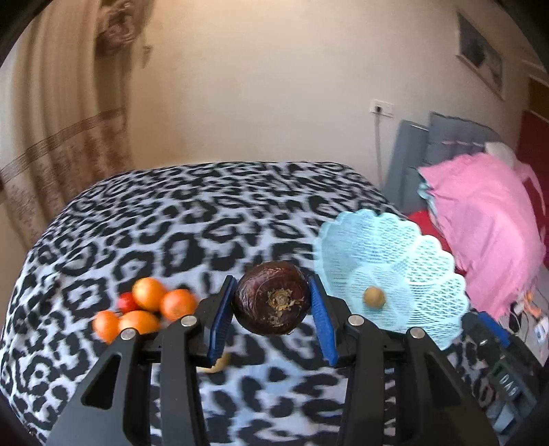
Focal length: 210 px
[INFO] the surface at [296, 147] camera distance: 1.150 m
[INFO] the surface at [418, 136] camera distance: 1.039 m
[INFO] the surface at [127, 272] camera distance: 0.231 m
